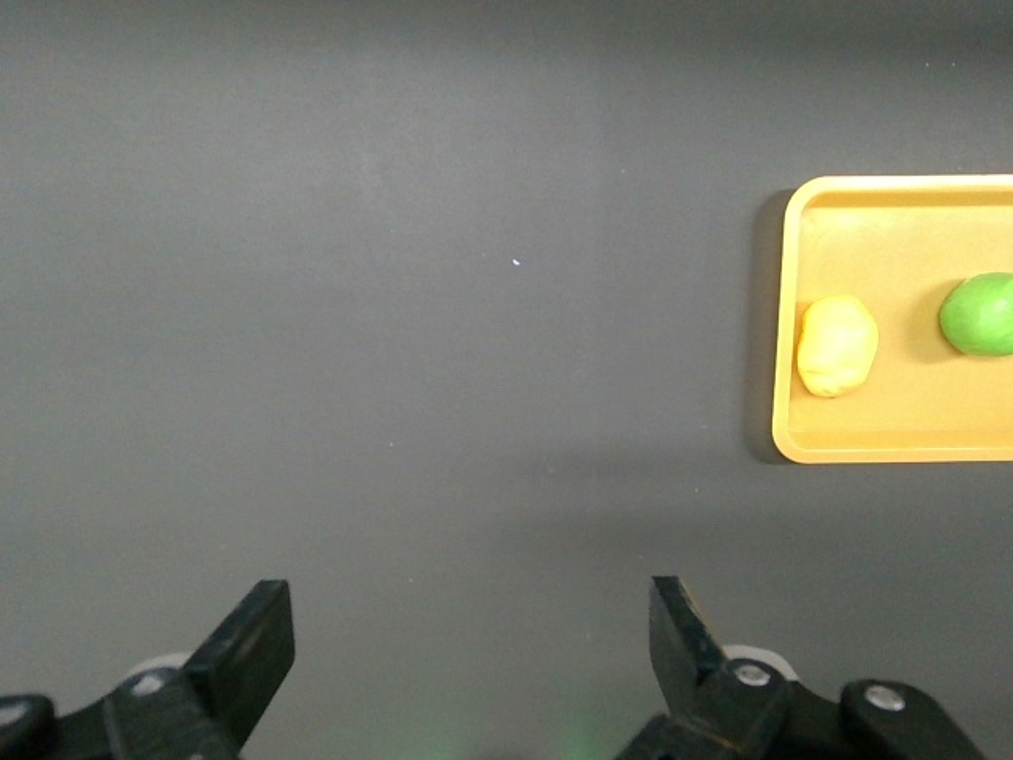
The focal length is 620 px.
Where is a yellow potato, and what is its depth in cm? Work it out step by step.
Position in the image: (839, 341)
Opposite edges: (830, 396), (846, 294)
Size in the image = √((846 - 830)² + (396 - 294)²) = 103 px
Real size ≈ 9.3 cm
Depth = focal length · real size / size in the image = 620 · 9.3 / 103 = 56.0 cm
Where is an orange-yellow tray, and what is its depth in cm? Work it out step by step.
Position in the image: (891, 241)
Opposite edges: (892, 178), (892, 461)
Size in the image = 461 - 178 = 283 px
Real size ≈ 26.2 cm
Depth = focal length · real size / size in the image = 620 · 26.2 / 283 = 57.4 cm
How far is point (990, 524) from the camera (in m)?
0.622
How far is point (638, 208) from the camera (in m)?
0.570
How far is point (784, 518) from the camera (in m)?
0.621
